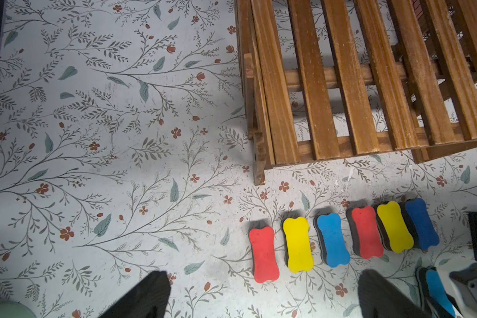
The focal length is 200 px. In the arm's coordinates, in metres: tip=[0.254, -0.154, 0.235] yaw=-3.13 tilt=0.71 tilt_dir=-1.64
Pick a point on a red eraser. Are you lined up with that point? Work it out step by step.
Red eraser: pixel (261, 236)
Spot straight below the gripper: (250, 239)
Offset right in the picture: about 0.016 m
Offset up in the picture: about 0.003 m
Picture right, in the arm's axes = (cos(yaw), sin(yaw)) = (cos(-3.13), sin(-3.13)) = (-1.000, -0.012)
Picture up, in the arm's axes = (-sin(yaw), cos(yaw)) = (0.012, -1.000)
Move = offset right * picture right + offset up * picture up = 0.016 * (-1.000, -0.012) + 0.003 * (0.012, -1.000) = (-0.016, -0.003) m
Target = tip + move = (0.254, -0.154) + (-0.016, -0.003) = (0.238, -0.157) m
Distance to move = sqrt((-0.016)^2 + (-0.003)^2) = 0.016 m
Lined up (within 0.02 m)? 0.016 < 0.02, so yes
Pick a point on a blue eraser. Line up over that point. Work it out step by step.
Blue eraser: pixel (335, 255)
Spot straight below the gripper: (250, 239)
Offset right in the picture: about 0.125 m
Offset up in the picture: about -0.022 m
Picture right, in the arm's axes = (cos(yaw), sin(yaw)) = (cos(-3.13), sin(-3.13)) = (-1.000, -0.012)
Picture up, in the arm's axes = (-sin(yaw), cos(yaw)) = (0.012, -1.000)
Move = offset right * picture right + offset up * picture up = 0.125 * (-1.000, -0.012) + (-0.022) * (0.012, -1.000) = (-0.125, 0.020) m
Target = tip + move = (0.254, -0.154) + (-0.125, 0.020) = (0.129, -0.134) m
Distance to move = sqrt((-0.125)^2 + 0.020^2) = 0.127 m
Already lined up (within 0.02 m)? 0.127 >= 0.02, so no
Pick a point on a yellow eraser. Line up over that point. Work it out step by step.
Yellow eraser: pixel (295, 227)
Spot straight below the gripper: (250, 239)
Offset right in the picture: about 0.066 m
Offset up in the picture: about 0.015 m
Picture right, in the arm's axes = (cos(yaw), sin(yaw)) = (cos(-3.13), sin(-3.13)) = (-1.000, -0.012)
Picture up, in the arm's axes = (-sin(yaw), cos(yaw)) = (0.012, -1.000)
Move = offset right * picture right + offset up * picture up = 0.066 * (-1.000, -0.012) + 0.015 * (0.012, -1.000) = (-0.066, -0.016) m
Target = tip + move = (0.254, -0.154) + (-0.066, -0.016) = (0.188, -0.170) m
Distance to move = sqrt((-0.066)^2 + (-0.016)^2) = 0.068 m
Already lined up (within 0.02 m)? 0.068 >= 0.02, so no
